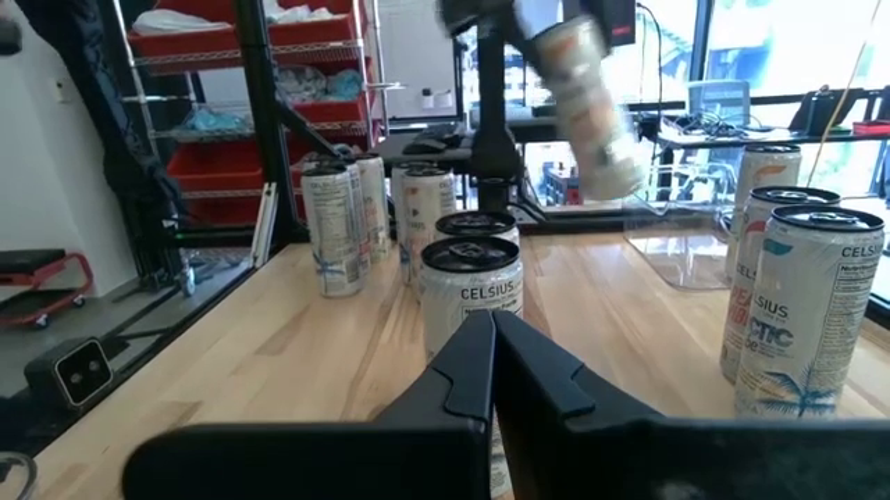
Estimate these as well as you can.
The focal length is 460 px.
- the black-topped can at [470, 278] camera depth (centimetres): 19
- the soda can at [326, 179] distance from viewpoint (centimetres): 51
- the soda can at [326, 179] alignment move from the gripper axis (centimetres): left by 16 and down by 5
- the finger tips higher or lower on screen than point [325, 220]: lower
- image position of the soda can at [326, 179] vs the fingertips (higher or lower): higher
